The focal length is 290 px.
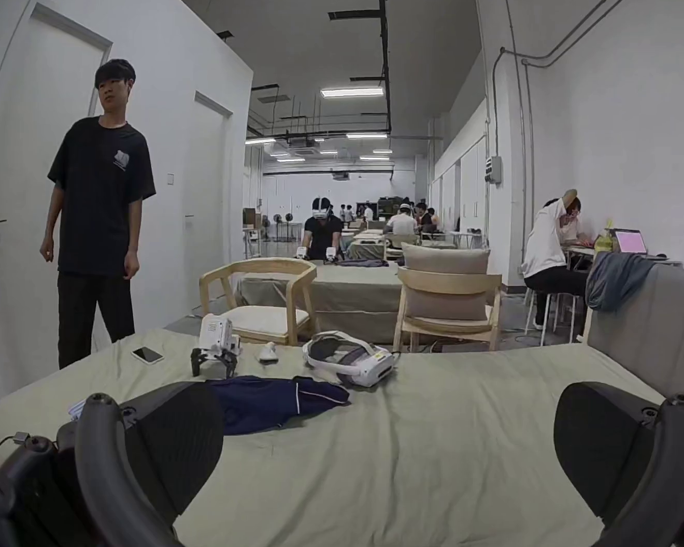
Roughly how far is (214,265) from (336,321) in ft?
6.212

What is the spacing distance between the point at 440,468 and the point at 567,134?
147.60 inches

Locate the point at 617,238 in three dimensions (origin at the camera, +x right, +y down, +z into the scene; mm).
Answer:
(1878, -200, 1402)

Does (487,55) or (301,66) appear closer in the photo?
(487,55)

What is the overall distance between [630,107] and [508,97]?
1.805 m

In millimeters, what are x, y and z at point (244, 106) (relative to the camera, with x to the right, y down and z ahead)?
(-1388, -2191, 3444)

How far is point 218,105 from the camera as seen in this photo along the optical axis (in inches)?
113.14

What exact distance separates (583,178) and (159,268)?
432.3 centimetres

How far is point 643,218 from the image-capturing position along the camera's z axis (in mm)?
1464

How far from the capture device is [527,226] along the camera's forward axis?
10.393 ft

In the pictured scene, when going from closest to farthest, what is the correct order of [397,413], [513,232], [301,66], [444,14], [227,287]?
[397,413]
[227,287]
[513,232]
[444,14]
[301,66]

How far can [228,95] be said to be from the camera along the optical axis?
3034 millimetres

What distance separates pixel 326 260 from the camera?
302.5 cm

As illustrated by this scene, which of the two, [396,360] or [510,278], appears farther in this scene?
[510,278]

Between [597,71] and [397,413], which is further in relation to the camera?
[597,71]

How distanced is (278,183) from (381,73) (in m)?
4.340

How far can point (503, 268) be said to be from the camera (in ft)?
11.481

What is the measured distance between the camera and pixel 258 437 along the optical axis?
0.604 metres

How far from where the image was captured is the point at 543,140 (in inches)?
112.53

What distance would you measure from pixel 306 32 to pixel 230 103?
392.9 cm

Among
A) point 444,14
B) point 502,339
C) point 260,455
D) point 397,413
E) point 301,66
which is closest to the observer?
point 260,455

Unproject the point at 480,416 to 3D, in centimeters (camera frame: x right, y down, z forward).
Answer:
(33.1, 36.9, 63.4)

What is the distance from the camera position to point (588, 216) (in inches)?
90.22
